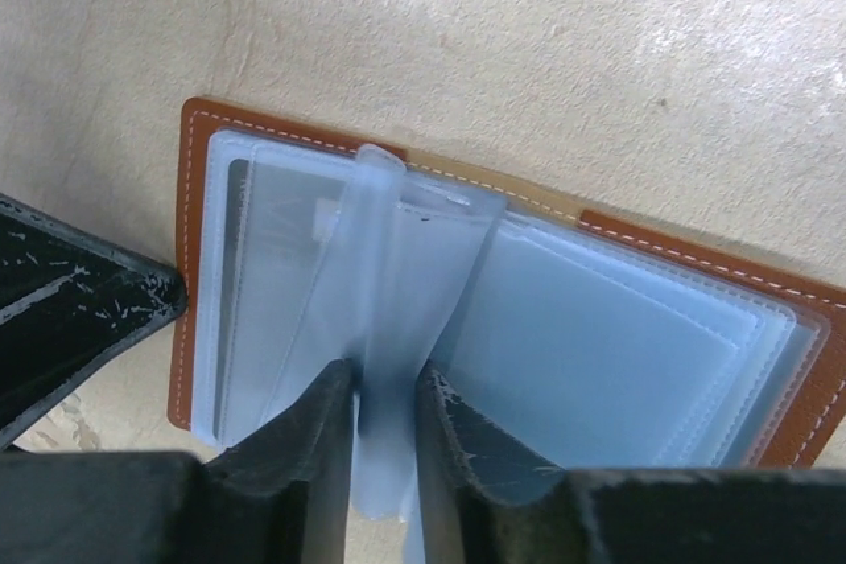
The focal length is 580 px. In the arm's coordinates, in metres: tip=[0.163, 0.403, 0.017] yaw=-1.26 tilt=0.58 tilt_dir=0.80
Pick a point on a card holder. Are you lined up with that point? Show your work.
Card holder: pixel (844, 334)
Spot straight below the gripper: (384, 379)
Offset right in the image ≈ 0.101 m
Offset up in the image ≈ 0.021 m
Image right, in the arm's axes = (cos(yaw), sin(yaw)) = (cos(-1.26), sin(-1.26)) = (0.306, -0.952)
Image up, in the arm's axes = (-sin(yaw), cos(yaw)) = (0.952, 0.306)
Move = offset right × image right + offset up × image up = 0.101 × (0.306, -0.952) + 0.021 × (0.952, 0.306) = (0.051, -0.090) m
New position = tip + move = (0.163, 0.403) + (0.051, -0.090) = (0.214, 0.313) m
Length of the move = √(0.051² + (-0.090)²) = 0.103 m
Lined up (within 0.02 m)? 0.103 ≥ 0.02, so no
